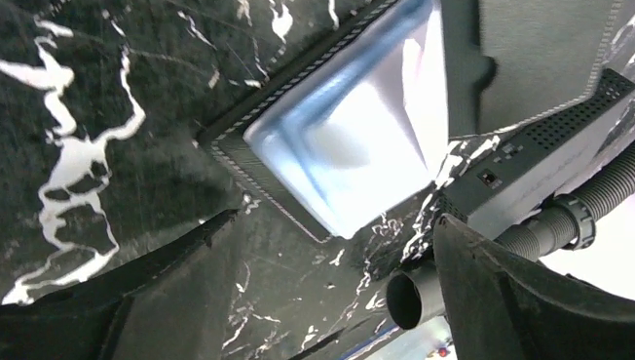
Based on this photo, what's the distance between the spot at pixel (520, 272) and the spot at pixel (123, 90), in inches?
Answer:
roughly 3.9 inches
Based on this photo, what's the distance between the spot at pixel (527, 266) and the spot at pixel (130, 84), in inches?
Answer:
roughly 4.0 inches
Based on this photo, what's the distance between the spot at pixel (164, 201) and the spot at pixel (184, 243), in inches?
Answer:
roughly 1.3 inches
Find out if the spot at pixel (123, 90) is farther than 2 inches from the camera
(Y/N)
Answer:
Y
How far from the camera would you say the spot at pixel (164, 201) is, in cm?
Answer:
roughly 13.7 centimeters
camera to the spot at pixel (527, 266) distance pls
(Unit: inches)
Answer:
roughly 3.6 inches
